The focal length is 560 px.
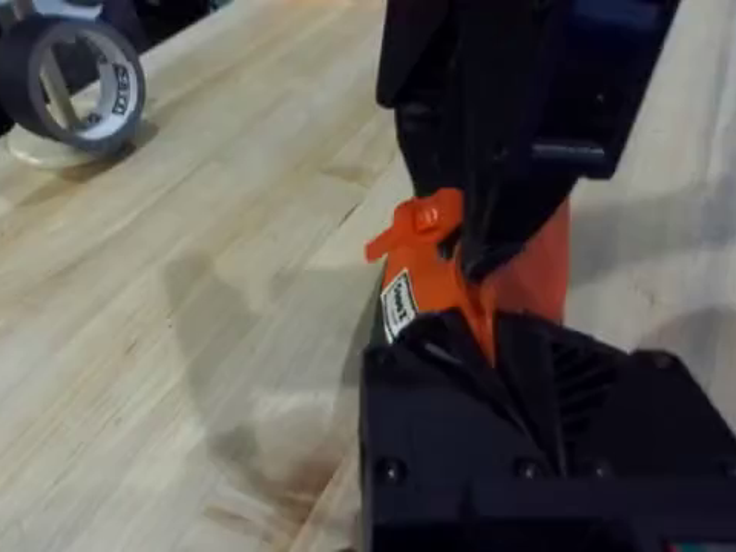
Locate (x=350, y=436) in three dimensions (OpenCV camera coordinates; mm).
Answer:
(-9, 84, 293)

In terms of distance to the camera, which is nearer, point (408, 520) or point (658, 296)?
point (408, 520)

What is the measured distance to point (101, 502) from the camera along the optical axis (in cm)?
26.7

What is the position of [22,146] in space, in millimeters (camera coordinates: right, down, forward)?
(-284, -106, 451)

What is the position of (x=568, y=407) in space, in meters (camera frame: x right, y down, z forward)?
(0.054, 0.035, 0.152)

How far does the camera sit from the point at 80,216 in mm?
408

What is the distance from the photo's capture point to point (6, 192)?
42.6 cm

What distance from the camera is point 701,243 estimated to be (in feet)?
1.30

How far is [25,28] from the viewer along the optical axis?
0.38m

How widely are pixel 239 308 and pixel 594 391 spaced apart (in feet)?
0.79

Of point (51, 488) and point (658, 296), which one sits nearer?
point (51, 488)

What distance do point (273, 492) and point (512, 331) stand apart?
0.16 metres

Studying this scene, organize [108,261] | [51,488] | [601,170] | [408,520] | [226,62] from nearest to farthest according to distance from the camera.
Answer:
[408,520] < [601,170] < [51,488] < [108,261] < [226,62]

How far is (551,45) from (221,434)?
24.5cm

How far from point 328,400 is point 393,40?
0.631ft

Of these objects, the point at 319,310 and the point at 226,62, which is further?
the point at 226,62

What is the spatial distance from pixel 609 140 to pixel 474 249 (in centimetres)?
5.0

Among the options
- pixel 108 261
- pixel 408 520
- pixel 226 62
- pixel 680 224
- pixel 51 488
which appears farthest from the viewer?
pixel 226 62

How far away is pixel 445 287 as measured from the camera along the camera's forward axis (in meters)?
0.21

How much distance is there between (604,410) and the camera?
14.8 centimetres

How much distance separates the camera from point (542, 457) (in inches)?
5.33

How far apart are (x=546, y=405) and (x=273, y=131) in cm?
39.3

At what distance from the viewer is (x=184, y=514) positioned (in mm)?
264
